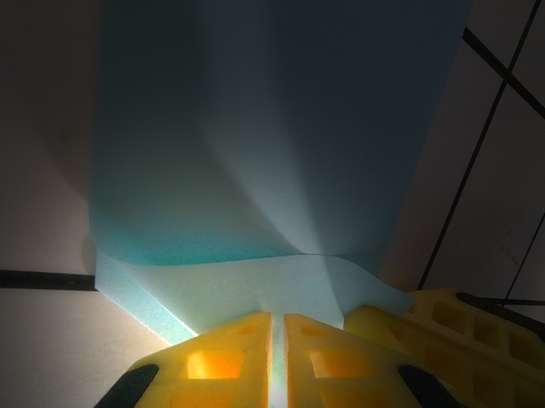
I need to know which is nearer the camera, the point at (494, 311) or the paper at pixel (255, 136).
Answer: the paper at pixel (255, 136)
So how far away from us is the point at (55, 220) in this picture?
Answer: around 68 millimeters
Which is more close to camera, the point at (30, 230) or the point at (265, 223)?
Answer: the point at (30, 230)
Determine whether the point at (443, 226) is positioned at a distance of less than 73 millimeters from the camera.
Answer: no
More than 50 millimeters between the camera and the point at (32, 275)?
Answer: yes
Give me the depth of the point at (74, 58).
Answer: around 62 millimeters
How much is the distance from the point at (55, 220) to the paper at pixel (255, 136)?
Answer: around 48 millimeters
